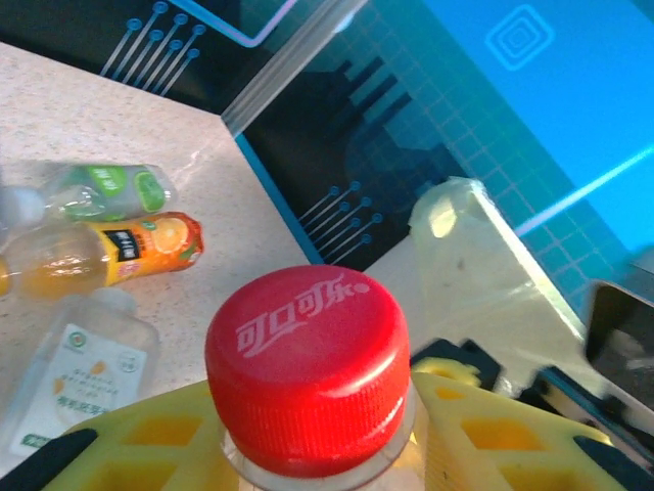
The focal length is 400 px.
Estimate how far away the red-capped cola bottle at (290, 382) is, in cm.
5.8
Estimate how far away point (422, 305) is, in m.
0.37
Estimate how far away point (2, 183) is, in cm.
35.3
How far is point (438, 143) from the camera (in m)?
0.66
